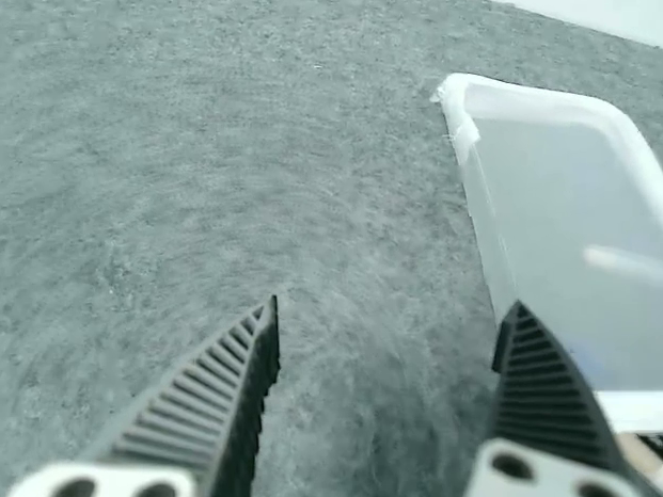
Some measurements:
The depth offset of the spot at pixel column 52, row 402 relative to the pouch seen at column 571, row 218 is -0.052 m.
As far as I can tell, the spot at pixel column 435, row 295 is 0.236 m from the camera.
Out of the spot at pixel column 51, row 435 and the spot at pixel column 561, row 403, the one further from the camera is the spot at pixel column 51, row 435.
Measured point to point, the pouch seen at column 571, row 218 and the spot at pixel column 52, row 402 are 0.252 m apart.
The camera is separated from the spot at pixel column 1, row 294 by 0.215 m.
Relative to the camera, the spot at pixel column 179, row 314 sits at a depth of 0.219 m.
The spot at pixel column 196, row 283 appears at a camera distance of 0.227 m.
